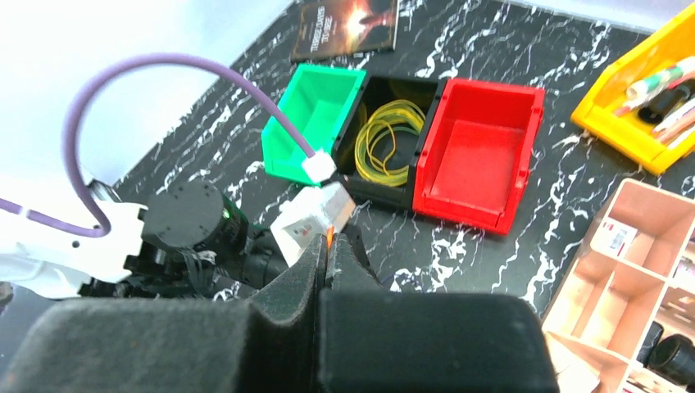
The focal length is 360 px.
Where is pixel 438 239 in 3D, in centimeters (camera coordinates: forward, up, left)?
(46.9, -5.2, -12.0)

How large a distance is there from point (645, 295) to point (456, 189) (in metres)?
0.230

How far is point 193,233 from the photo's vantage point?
0.848 ft

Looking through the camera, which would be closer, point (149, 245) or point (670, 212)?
point (149, 245)

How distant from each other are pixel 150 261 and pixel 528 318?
1.126ft

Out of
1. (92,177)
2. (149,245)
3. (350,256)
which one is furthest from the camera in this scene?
(92,177)

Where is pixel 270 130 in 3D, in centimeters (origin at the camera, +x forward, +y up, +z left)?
(53.4, 10.5, 11.7)

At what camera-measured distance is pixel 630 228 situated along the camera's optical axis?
393mm

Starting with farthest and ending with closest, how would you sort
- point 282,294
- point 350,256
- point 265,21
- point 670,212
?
point 265,21, point 670,212, point 350,256, point 282,294

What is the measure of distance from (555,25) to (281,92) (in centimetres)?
47.9

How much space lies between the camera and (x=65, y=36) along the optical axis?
0.569 meters

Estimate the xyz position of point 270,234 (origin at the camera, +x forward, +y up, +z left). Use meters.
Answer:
(0.327, -0.032, 0.072)

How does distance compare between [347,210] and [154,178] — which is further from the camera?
[154,178]

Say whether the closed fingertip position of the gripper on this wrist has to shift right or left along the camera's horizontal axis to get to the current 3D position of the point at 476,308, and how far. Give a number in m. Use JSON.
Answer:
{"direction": "right", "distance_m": 0.020}

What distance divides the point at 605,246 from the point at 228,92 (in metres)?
0.685

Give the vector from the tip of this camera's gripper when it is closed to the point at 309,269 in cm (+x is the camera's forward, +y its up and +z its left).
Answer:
(-4.9, -0.2, 0.3)

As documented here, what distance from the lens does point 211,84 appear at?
2.473 feet

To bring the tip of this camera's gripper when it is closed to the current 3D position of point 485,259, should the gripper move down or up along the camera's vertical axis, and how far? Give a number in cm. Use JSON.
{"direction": "down", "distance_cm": 5.6}

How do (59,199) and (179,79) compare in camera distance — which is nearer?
(59,199)

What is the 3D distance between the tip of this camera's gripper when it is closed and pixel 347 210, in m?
0.124

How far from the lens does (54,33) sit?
0.559 meters

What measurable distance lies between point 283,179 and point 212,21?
403 mm

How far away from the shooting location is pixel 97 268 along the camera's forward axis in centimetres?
29.2

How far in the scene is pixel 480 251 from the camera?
1.465ft

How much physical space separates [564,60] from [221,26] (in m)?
0.651

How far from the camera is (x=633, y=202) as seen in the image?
367 millimetres

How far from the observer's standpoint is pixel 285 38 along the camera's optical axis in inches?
29.41
